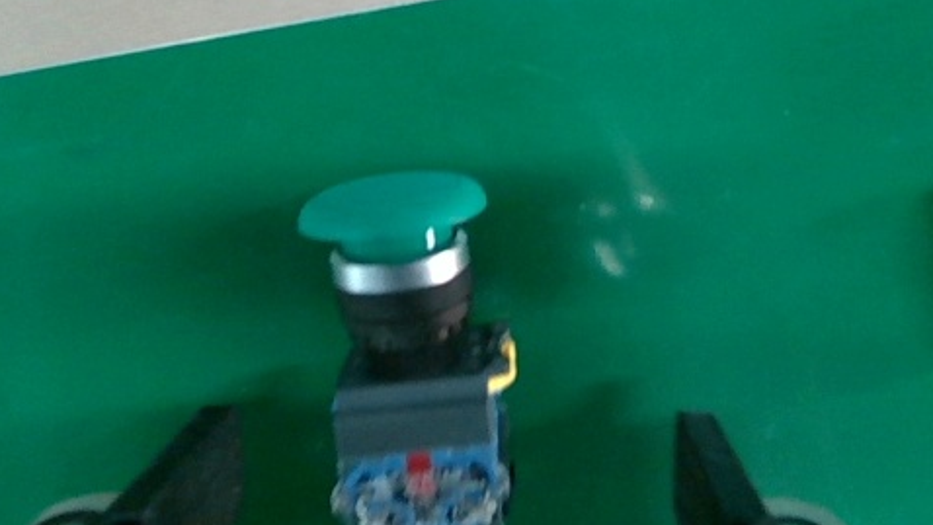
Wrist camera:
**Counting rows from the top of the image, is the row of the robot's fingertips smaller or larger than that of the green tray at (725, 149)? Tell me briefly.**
The row number is larger for the robot's fingertips.

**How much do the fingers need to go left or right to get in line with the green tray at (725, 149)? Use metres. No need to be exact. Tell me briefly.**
Best guess: 0.06 m to the right.

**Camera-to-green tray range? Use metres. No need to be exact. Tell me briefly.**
0.17 m, roughly.

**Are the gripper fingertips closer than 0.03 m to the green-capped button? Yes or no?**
no

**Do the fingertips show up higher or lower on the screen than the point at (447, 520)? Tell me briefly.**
In the photo, the fingertips appear higher than the point at (447, 520).

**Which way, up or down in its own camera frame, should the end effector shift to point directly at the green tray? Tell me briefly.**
The answer is up.

